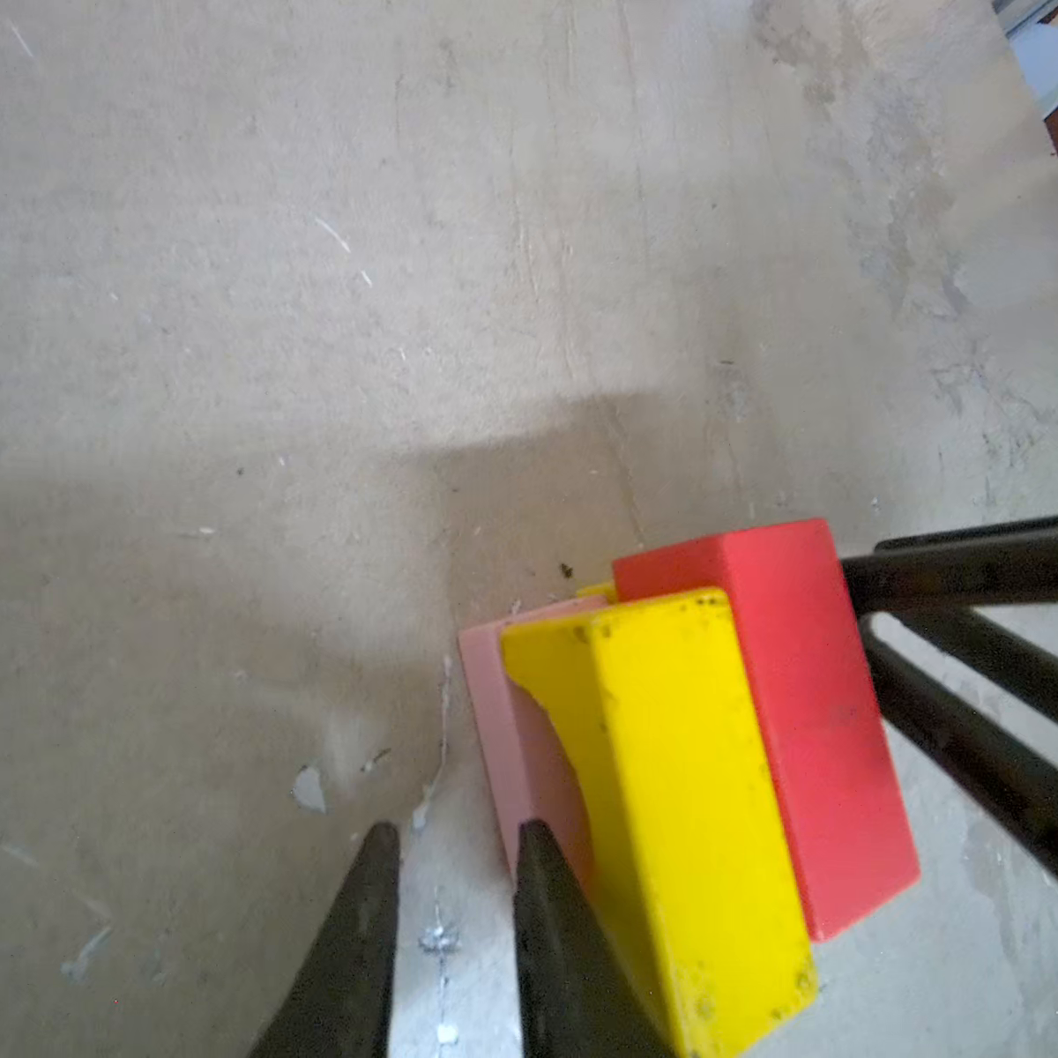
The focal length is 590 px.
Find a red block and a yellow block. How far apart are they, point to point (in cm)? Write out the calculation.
Red block: pixel (807, 724), depth ≈ 9.8 cm
Yellow block: pixel (688, 805), depth ≈ 8.5 cm
Gap in the image plane ≈ 2.6 cm
Depth gap = 9.8 - 8.5 = 1.3 cm
Distance = √(gap in the image plane² + depth gap²) = √(2.6² + 1.3²) = 2.9 cm
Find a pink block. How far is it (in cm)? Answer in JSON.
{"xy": [517, 733], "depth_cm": 10.9}
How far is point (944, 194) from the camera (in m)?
0.27
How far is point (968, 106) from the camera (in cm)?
30.0
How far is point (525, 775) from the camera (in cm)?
10.8
